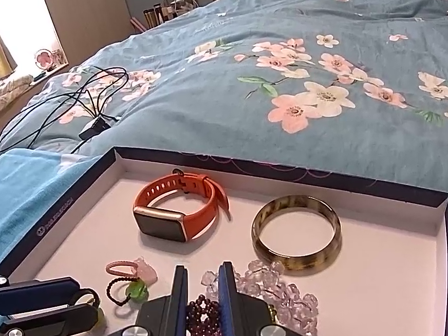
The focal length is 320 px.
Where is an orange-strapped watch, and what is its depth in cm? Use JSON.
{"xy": [171, 225], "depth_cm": 21.9}
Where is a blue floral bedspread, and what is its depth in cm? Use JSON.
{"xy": [362, 72], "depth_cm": 56.4}
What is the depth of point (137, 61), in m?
0.987
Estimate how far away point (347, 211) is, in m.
0.208
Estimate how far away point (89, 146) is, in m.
0.535
